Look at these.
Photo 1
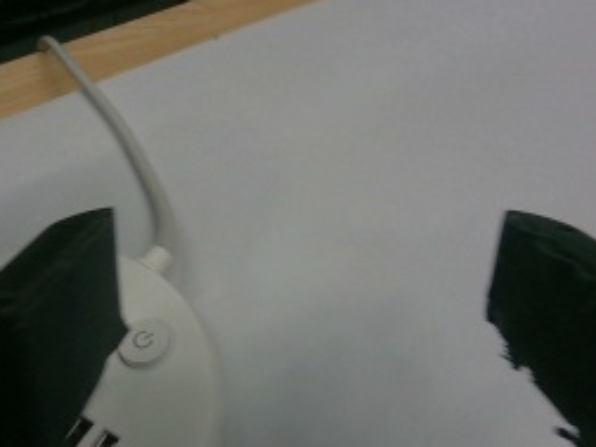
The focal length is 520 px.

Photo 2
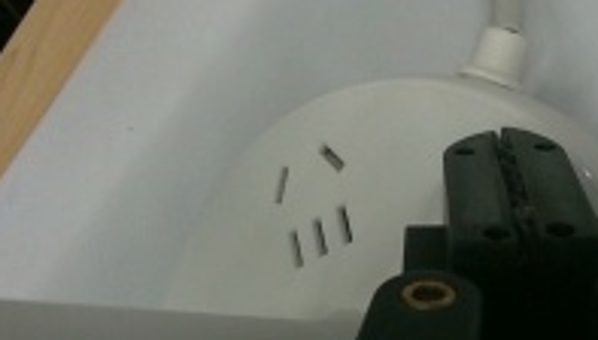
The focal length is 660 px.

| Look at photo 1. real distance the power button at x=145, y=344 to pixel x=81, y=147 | 14.3 cm. |
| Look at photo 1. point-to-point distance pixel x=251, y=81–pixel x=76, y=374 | 24.8 cm. |
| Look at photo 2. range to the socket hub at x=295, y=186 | 13.7 cm. |
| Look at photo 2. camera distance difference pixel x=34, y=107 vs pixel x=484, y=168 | 23.7 cm. |
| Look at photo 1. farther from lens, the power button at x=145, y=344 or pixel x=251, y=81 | Pixel x=251, y=81. |
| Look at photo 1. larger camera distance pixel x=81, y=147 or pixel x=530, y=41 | Pixel x=530, y=41. |
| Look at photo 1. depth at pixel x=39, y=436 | 6.6 cm. |
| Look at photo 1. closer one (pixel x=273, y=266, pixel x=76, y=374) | Pixel x=76, y=374. |
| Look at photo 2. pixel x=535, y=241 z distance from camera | 7.4 cm. |
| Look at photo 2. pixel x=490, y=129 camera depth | 9.7 cm. |
